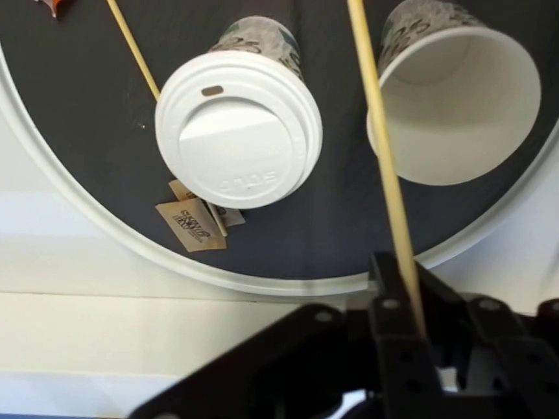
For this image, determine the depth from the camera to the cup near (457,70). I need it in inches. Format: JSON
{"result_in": 12.9}
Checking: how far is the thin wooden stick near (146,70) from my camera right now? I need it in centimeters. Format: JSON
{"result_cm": 35.5}
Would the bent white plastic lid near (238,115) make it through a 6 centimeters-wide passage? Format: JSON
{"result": false}
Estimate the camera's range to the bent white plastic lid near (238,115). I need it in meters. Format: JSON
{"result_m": 0.247}
